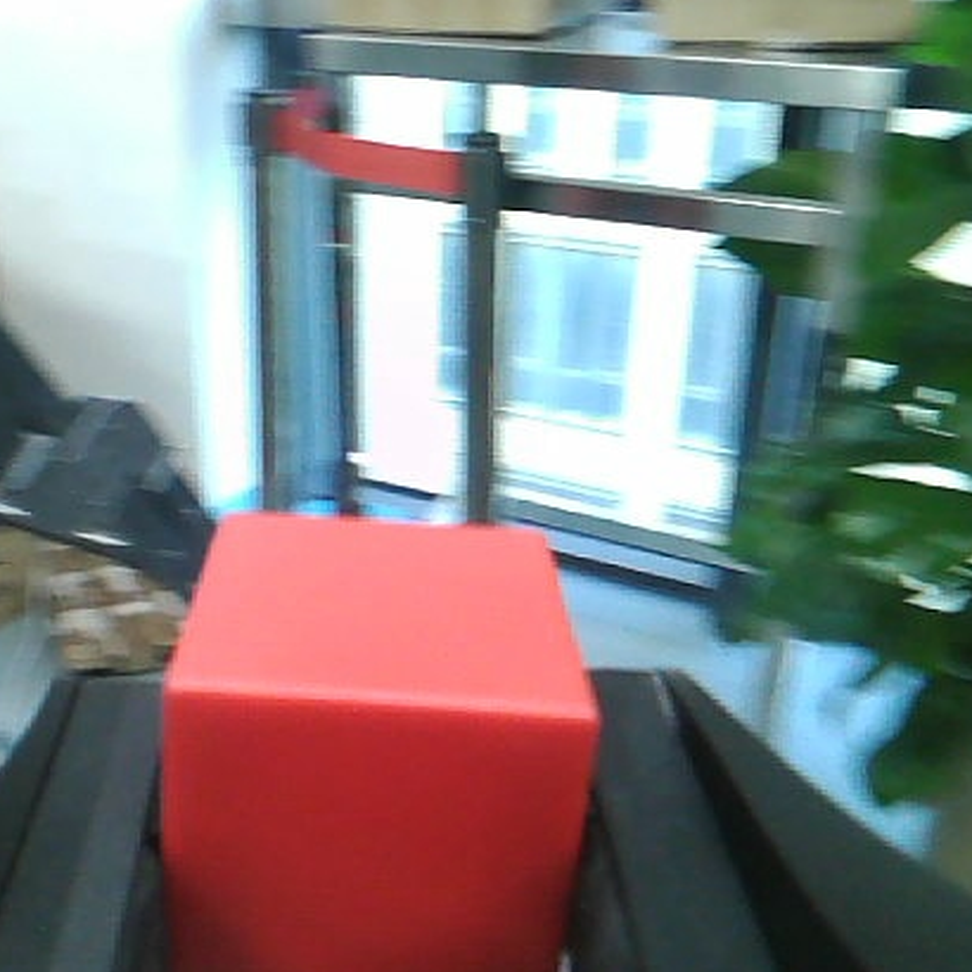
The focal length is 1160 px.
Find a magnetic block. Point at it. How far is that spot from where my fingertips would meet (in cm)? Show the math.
Where the fingertips would meet: at (355, 717), depth ≈ 12.0 cm
Magnetic block: at (382, 721), depth ≈ 8.5 cm
Ahead = object depth - fingertip depth = 8.5 - 12.0 = -3.5 cm
Right of the fingertips ≈ 0.2 cm
Down from the fingertips ≈ -0.9 cm
Total distance = √(ahead² + right² + down²) = √((-3.5)² + 0.2² + (-0.9)²) = 3.6 cm
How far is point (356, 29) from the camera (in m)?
1.453
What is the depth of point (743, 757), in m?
0.094
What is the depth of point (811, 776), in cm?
124.3
